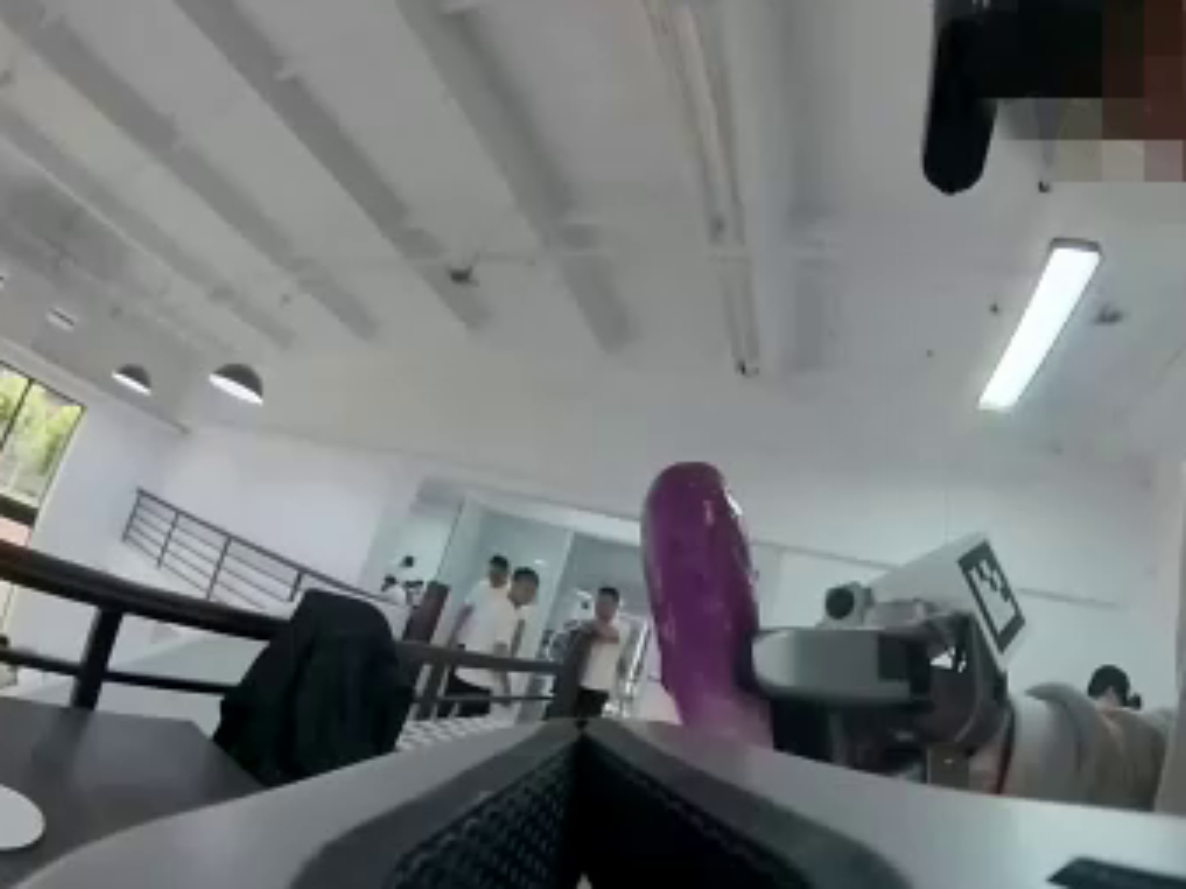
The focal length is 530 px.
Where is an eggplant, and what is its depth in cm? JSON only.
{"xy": [701, 586], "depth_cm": 22.0}
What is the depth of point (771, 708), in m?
0.20
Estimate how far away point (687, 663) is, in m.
0.21
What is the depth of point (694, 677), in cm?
21.1
